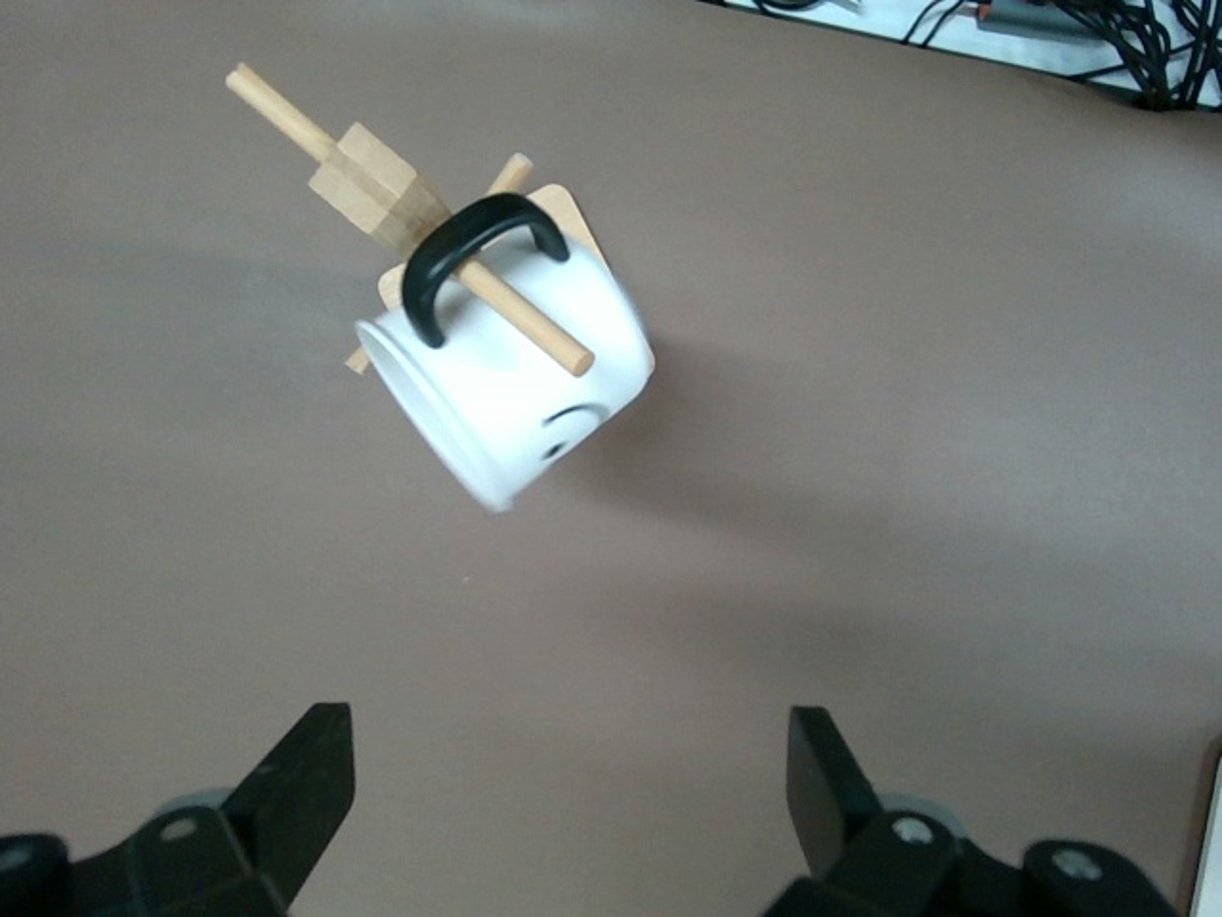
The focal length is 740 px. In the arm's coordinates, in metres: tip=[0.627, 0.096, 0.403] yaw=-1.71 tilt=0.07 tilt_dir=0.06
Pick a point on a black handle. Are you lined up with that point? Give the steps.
Black handle: pixel (489, 218)
Spot straight below the gripper: (612, 537)
Gap right in the image ≈ -0.030 m
Gap up in the image ≈ 0.142 m
Image right, in the arm's axes = (cos(yaw), sin(yaw)) = (cos(-1.71), sin(-1.71)) = (-0.139, -0.990)
Image up, in the arm's axes = (-sin(yaw), cos(yaw)) = (0.990, -0.139)
Move = gap right × image right + gap up × image up = -0.030 × (-0.139, -0.990) + 0.142 × (0.990, -0.139) = (0.145, 0.010) m
Goal = tip + move = (0.627, 0.096) + (0.145, 0.010) = (0.772, 0.106) m
Length of the move = √(0.145² + 0.010²) = 0.145 m
Lined up (within 0.02 m)? 0.145 ≥ 0.02, so no
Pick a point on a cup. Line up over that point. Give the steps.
Cup: pixel (493, 405)
Spot straight below the gripper: (612, 537)
Gap right in the image ≈ -0.038 m
Gap up in the image ≈ 0.084 m
Image right, in the arm's axes = (cos(yaw), sin(yaw)) = (cos(-1.71), sin(-1.71)) = (-0.139, -0.990)
Image up, in the arm's axes = (-sin(yaw), cos(yaw)) = (0.990, -0.139)
Move = gap right × image right + gap up × image up = -0.038 × (-0.139, -0.990) + 0.084 × (0.990, -0.139) = (0.088, 0.026) m
Goal = tip + move = (0.627, 0.096) + (0.088, 0.026) = (0.715, 0.122) m
Length of the move = √(0.088² + 0.026²) = 0.092 m
Lined up already (within 0.02 m)? 0.092 ≥ 0.02, so no
